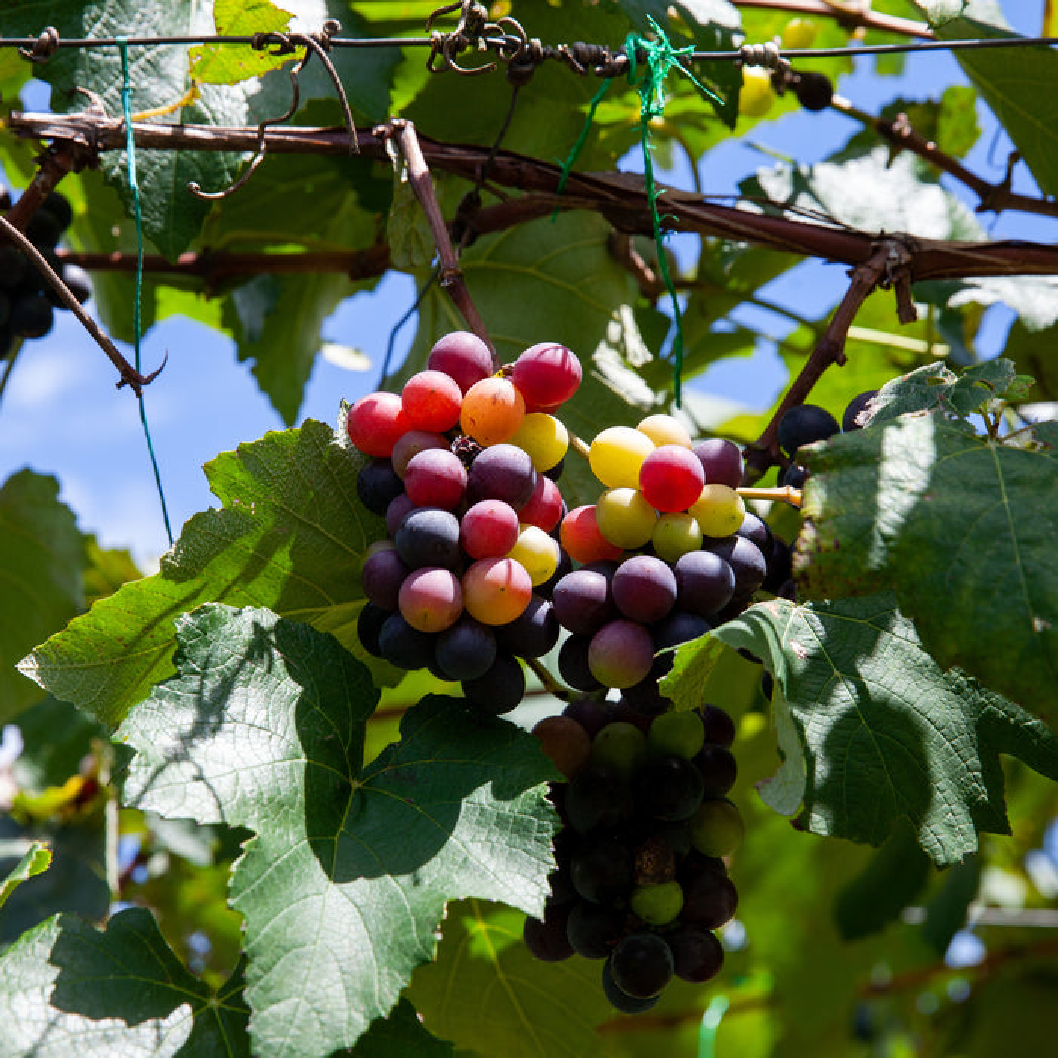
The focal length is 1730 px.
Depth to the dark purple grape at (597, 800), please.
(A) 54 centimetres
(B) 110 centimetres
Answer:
A
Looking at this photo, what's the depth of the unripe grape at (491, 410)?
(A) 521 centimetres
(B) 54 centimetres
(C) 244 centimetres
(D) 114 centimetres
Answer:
B
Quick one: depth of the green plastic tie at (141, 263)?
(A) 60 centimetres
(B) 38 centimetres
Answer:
A
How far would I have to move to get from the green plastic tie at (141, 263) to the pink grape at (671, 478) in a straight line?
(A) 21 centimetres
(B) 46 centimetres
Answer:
A
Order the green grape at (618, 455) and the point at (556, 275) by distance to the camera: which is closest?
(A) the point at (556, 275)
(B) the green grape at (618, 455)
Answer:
B
